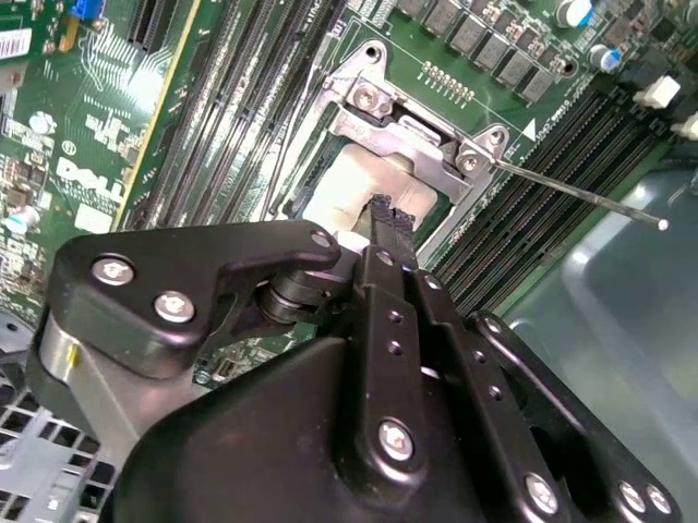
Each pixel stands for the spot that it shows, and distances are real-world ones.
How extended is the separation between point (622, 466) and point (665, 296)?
0.298ft

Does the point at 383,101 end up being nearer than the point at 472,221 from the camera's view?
Yes

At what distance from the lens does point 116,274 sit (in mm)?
70

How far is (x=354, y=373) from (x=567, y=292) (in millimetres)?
147

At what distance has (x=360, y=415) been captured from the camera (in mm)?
64

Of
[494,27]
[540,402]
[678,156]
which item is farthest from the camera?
[678,156]

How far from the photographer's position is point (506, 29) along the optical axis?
14.4 centimetres

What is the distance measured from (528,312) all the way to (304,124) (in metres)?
0.13

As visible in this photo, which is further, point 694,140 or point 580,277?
point 580,277

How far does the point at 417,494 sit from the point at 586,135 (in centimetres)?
15.0

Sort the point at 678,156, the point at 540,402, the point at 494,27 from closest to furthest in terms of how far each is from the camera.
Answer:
the point at 540,402 < the point at 494,27 < the point at 678,156

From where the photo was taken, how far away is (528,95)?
149 mm

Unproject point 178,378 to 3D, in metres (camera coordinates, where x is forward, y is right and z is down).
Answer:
(0.072, -0.028, 0.020)

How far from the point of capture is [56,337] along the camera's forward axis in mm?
71

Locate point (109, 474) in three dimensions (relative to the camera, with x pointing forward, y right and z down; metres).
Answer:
(0.240, -0.133, 0.121)

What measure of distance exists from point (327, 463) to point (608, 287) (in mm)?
153

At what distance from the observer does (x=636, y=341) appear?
0.494 feet

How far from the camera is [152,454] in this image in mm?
53

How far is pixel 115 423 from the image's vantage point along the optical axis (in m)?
0.06

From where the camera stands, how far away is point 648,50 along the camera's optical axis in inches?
5.68

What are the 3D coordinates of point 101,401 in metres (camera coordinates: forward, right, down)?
(0.066, -0.038, 0.022)

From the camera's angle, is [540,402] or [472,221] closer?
[540,402]

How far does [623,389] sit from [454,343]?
92 mm
